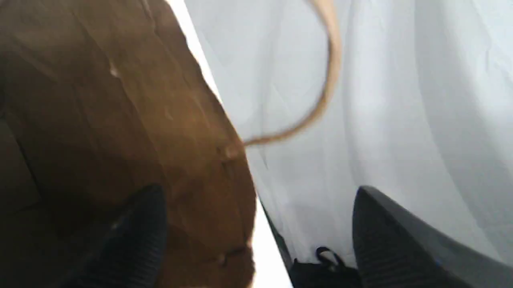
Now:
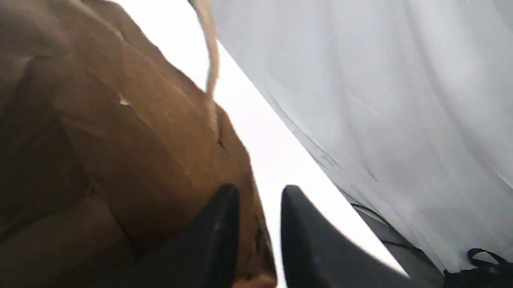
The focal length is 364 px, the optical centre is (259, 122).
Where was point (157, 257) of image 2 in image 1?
on the gripper
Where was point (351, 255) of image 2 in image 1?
on the gripper
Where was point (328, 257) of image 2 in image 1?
on the gripper
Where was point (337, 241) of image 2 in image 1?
on the gripper
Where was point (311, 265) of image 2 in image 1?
on the gripper
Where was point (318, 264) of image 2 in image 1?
on the gripper
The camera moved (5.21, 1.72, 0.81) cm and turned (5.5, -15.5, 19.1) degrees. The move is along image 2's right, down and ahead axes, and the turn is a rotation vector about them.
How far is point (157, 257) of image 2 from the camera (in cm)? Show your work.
Match in image 1: it moves with the camera, so can't triangulate
Depth by eye: about 7.3 cm
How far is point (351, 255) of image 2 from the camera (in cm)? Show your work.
Match in image 1: it moves with the camera, so can't triangulate
Depth by eye: about 7.5 cm
